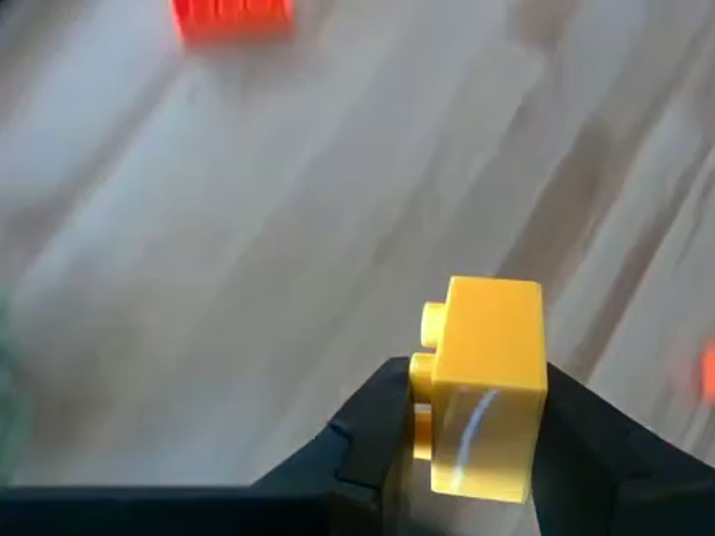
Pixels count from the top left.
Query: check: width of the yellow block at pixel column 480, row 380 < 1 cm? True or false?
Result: false
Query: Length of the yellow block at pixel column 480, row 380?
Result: 4.2 cm
